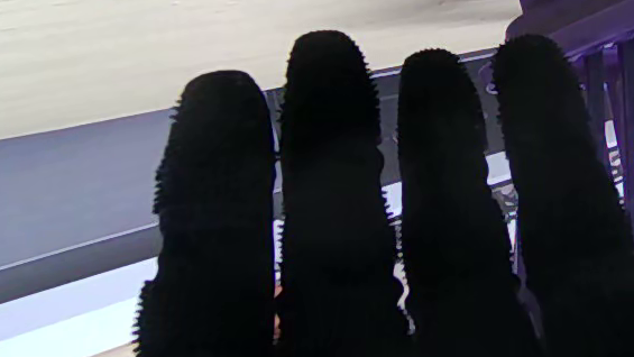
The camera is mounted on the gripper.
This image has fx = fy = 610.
How far is the surface at column 65, row 263 from me, looking through this camera in centimetres?
About 55.9cm.
How far is the surface at column 119, row 103 from me, looking through this camera in centimetres?
About 44.8cm.
How far is the surface at column 208, row 51 from me, looking through this camera in centimetres?
About 36.2cm.
How far is the surface at column 148, row 234 from me, looking through this camera in centimetres?
About 56.9cm.
How far is the surface at column 53, row 278 from me, looking through this camera in centimetres?
About 55.7cm.
How far is the surface at column 253, row 23 from me, looking through this camera in centimetres?
About 32.6cm.
In this photo, does the surface at column 321, row 16 lie less than 19cm from the point the shot was taken from?
No.
distance the surface at column 148, row 234 and the surface at column 119, row 103
(Unit: centimetres)
About 15.5cm.
